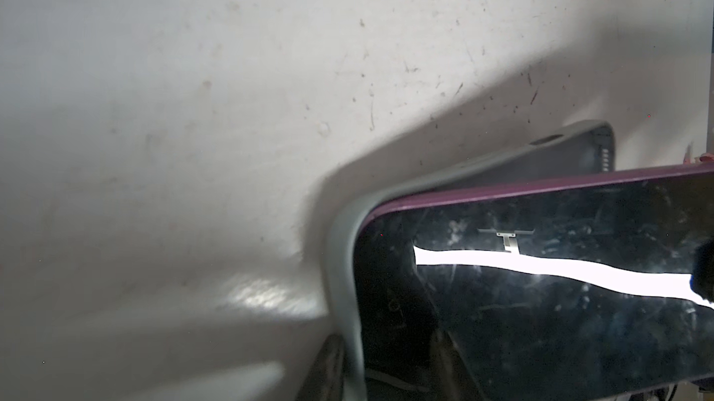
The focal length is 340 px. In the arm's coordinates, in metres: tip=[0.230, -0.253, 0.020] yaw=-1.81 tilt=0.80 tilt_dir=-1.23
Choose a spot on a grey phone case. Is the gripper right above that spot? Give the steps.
Grey phone case: pixel (343, 278)
Spot straight below the gripper: (381, 349)
Offset right in the picture ≈ -0.010 m
Offset up in the picture ≈ 0.021 m
Picture right, in the arm's axes = (cos(yaw), sin(yaw)) = (cos(-1.81), sin(-1.81)) = (-0.237, -0.972)
Picture up, in the arm's axes = (-sin(yaw), cos(yaw)) = (0.972, -0.237)
Move = offset right × picture right + offset up × picture up = -0.010 × (-0.237, -0.972) + 0.021 × (0.972, -0.237) = (0.023, 0.005) m
Goal = tip + move = (0.230, -0.253) + (0.023, 0.005) = (0.253, -0.248) m
Length of the move = √(0.023² + 0.005²) = 0.024 m
Lined up (within 0.02 m)? 0.024 ≥ 0.02, so no
